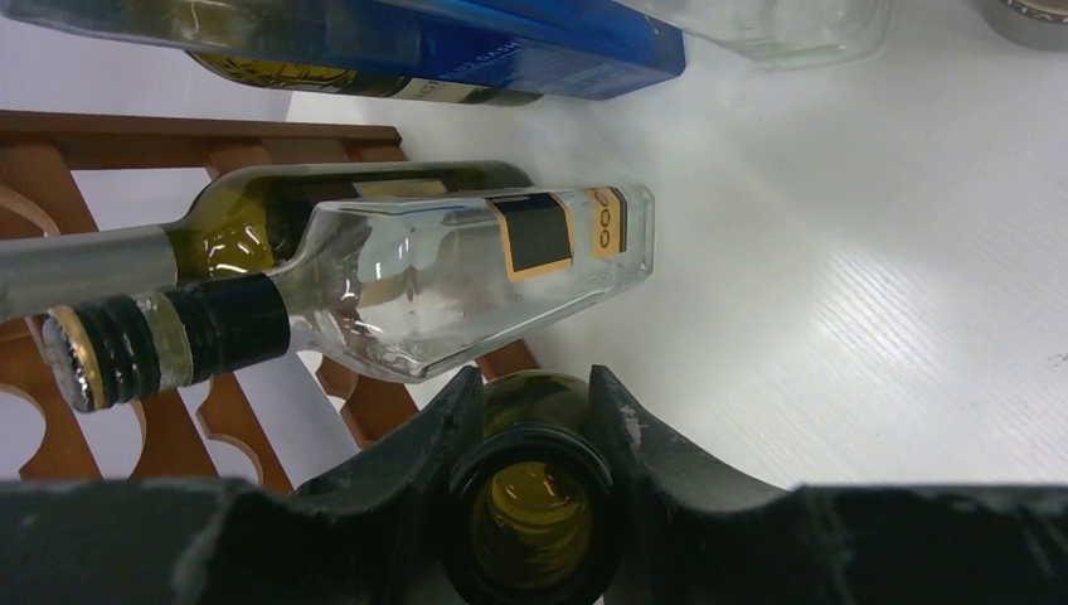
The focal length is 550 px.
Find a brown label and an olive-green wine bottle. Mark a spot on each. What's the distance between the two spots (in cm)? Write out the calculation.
Brown label: pixel (610, 204), depth ~ 28.5 cm
Olive-green wine bottle: pixel (301, 82), depth ~ 23.8 cm
Offset across the image ~ 14.9 cm
Depth offset = 28.5 - 23.8 = 4.7 cm
Distance = sqrt(offset across the image**2 + depth offset**2) = sqrt(14.9**2 + 4.7**2) = 15.6 cm
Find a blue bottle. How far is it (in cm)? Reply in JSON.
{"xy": [583, 49], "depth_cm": 22.8}
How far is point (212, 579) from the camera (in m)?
0.03
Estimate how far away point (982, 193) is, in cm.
23.7
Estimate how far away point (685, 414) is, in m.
0.35
